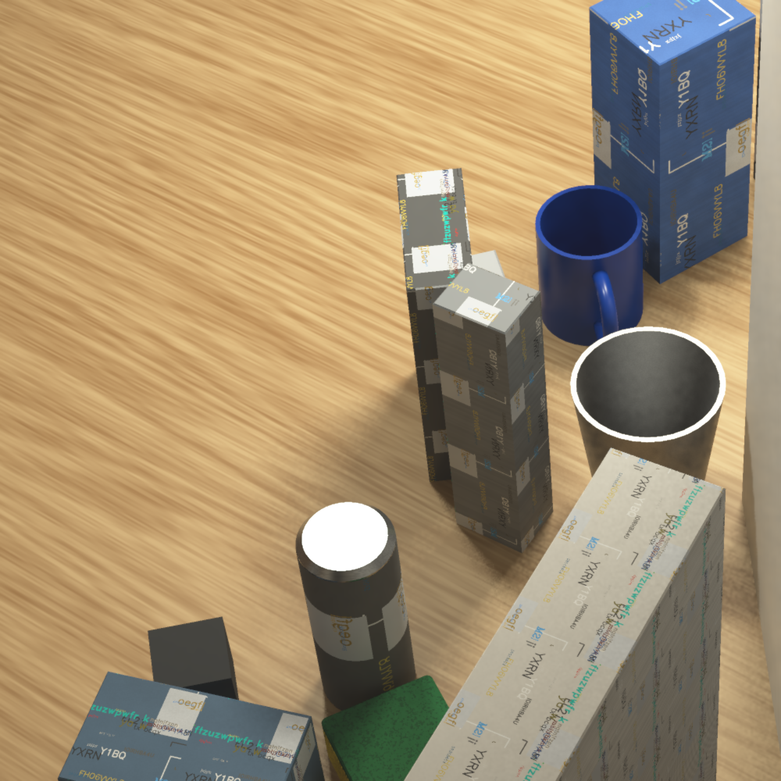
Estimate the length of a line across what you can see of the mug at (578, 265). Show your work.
True size ~ 6.5 cm
Opposite edges: (538, 265), (642, 265)
Apparent size = 642 - 538 = 104 px
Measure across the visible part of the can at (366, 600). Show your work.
True size ~ 5.2 cm
Opposite edges: (308, 612), (403, 593)
Apparent size = sqrt((403 - 308)**2 + (612 - 593)**2) = 97 px
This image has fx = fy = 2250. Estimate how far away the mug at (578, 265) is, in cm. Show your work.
Depth = focal length * true size / apparent size = 2250 * 6.5 / 104 = 140.6 cm
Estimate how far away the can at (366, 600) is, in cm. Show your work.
Depth = focal length * true size / apparent size = 2250 * 5.2 / 97 = 120.6 cm
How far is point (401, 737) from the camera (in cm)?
120.6
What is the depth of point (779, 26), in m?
1.004
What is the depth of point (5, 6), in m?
1.717
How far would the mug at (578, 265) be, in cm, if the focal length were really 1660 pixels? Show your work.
Depth = focal length * true size / apparent size = 1660 * 6.5 / 104 = 103.8 cm
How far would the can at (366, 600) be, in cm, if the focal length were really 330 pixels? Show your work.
Depth = focal length * true size / apparent size = 330 * 5.2 / 97 = 17.7 cm
